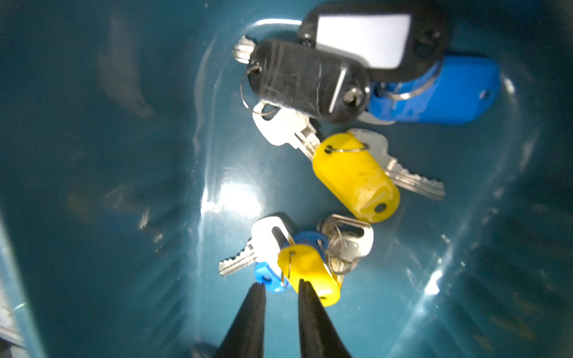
Operator: If this image were projected onto a see-through screen, is the blue tag located at (464, 90) on the left or right for viewers on the projector's side?
Robot: right
Operator: If this photo were rotated 90 degrees counterclockwise, would the blue tag located at (464, 90) be below or above the yellow tag located at (349, 172)?
Robot: above
